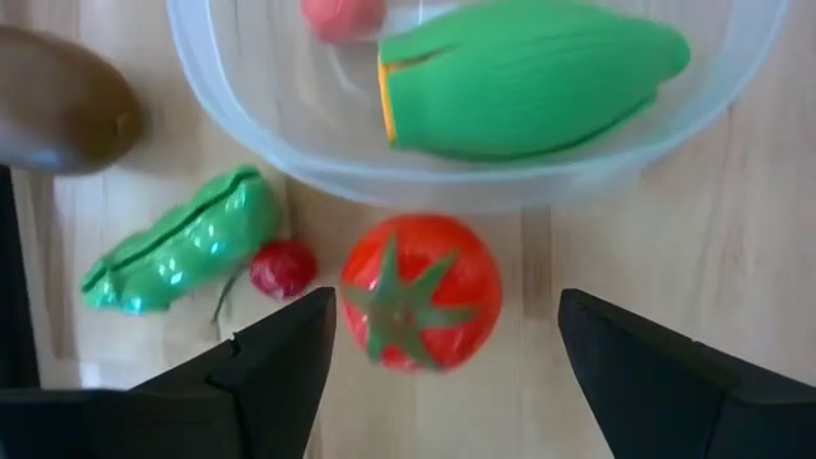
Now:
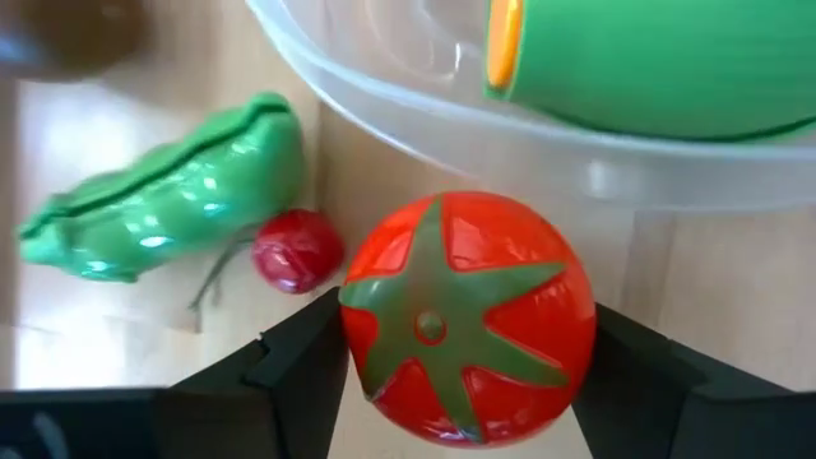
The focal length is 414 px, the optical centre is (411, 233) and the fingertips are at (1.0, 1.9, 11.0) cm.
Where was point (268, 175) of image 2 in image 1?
[252, 219]
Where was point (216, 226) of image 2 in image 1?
[220, 261]
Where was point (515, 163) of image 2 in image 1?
[424, 195]
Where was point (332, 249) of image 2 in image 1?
[307, 263]
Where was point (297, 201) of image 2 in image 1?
[276, 233]
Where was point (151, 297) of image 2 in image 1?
[181, 320]
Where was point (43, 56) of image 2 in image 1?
[80, 160]
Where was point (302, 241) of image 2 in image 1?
[285, 261]
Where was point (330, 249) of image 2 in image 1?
[306, 263]
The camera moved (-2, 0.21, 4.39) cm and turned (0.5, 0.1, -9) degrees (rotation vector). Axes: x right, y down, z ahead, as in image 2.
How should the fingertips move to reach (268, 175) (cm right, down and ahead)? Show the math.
Same point in image 1: (252, 219)
Lens distortion: small
With the camera's turn undone = (252, 219) rotated by (-0.5, -0.1, 9) degrees = (255, 198)
Shift in y = 198 − 175 = 23 px
Pixels from centre = 198 − 233 = -35 px
Depth = (focal length × move down − pixels from centre × move ahead) ÷ shift = (414 × 0.21 − (-35) × 4.39) ÷ 23 = (86.94 − (-153.65)) ÷ 23 = 240.59 ÷ 23 = 10.5 cm
Right of the camera = (x − centre x) × depth ÷ focal length = (268 − 411) × 10.5 ÷ 414 = -3.6 cm
Down from the camera = (y − centre y) × depth ÷ focal length = (175 − 233) × 10.5 ÷ 414 = -1.5 cm
Offset = (right, down, depth) − fingertips = (-3.6, -1.5, 10.5) − (1.0, 1.9, 11.0) = (-4.6, -3.4, -0.5) cm
Between the fingers? no
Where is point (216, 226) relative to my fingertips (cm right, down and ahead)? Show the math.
Same point in image 1: (220, 261)
Lens distortion: small
With the camera's turn undone = (220, 261) rotated by (-0.5, -0.1, 9) degrees = (217, 234)
Shift in y = 234 − 226 = 8 px, too small to triangulate
Estimated depth ≈ 11.3 cm
Right of the camera = (x − centre x) × depth ÷ focal length = (216 − 411) × 11.3 ÷ 414 = -5.3 cm
Down from the camera = (y − centre y) × depth ÷ focal length = (226 − 233) × 11.3 ÷ 414 = -0.2 cm
Offset = (right, down, depth) − fingertips = (-5.3, -0.2, 11.3) − (1.0, 1.9, 11.0) = (-6.3, -2.1, 0.3) cm
Between the fingers? no
